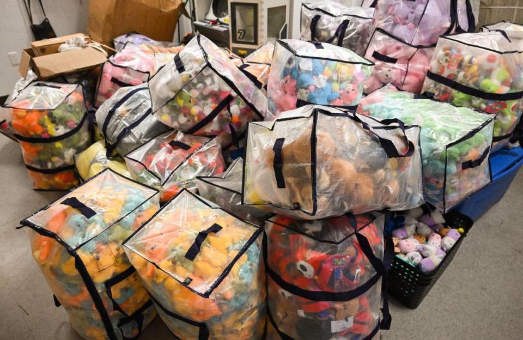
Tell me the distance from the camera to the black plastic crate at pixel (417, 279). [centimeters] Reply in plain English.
Around 170 centimetres.

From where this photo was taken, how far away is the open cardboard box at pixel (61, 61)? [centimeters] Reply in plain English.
251 centimetres or so.

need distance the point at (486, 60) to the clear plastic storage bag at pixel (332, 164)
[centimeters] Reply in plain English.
My estimate is 95 centimetres.

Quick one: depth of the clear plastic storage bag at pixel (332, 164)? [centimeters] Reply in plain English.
Its depth is about 138 centimetres.

